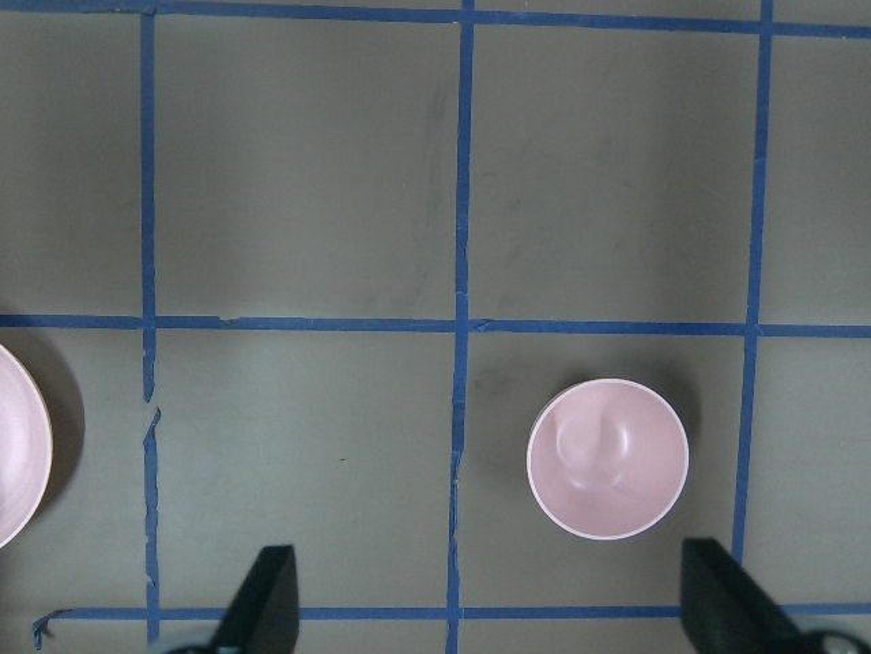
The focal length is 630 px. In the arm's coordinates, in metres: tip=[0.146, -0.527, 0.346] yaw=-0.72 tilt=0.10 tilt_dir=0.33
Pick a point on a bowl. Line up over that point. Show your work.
Bowl: pixel (609, 450)
Where the gripper would land: (436, 395)
Offset right in the image ≈ 0.138 m
Offset up in the image ≈ -0.049 m
Image right, in the arm's axes = (cos(yaw), sin(yaw)) = (cos(-0.72), sin(-0.72)) = (0.752, -0.659)
Image up, in the arm's axes = (-sin(yaw), cos(yaw)) = (0.659, 0.752)
Move = offset right × image right + offset up × image up = 0.138 × (0.752, -0.659) + (-0.049) × (0.659, 0.752) = (0.071, -0.128) m
Target = tip + move = (0.146, -0.527) + (0.071, -0.128) = (0.217, -0.655) m
Length of the move = √(0.071² + (-0.128)²) = 0.146 m
Lined up to begin with (within 0.02 m)? 0.146 ≥ 0.02, so no
